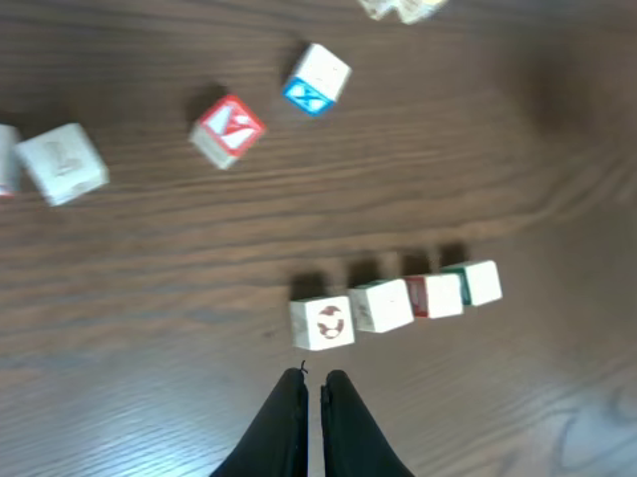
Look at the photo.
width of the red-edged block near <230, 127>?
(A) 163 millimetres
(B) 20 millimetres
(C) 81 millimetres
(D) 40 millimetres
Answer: (D) 40 millimetres
